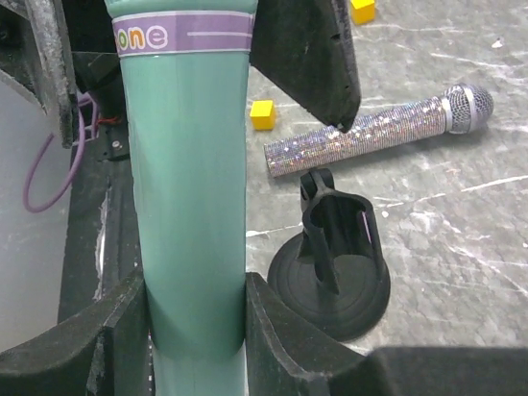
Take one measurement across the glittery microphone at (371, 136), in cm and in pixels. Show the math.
Physical size ≈ 22.7 cm
Edges: (269, 169), (491, 99)
Size in the image = √((491 - 269)² + (169 - 99)²) = 233 px
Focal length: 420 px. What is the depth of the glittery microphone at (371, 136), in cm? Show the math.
Depth = focal length · physical size / size in the image = 420 · 22.7 / 233 = 40.9 cm
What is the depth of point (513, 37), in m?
0.48
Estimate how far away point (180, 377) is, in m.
0.13
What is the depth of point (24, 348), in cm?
8.0
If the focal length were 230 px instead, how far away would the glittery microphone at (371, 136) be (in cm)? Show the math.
Depth = focal length · physical size / size in the image = 230 · 22.7 / 233 = 22.4 cm
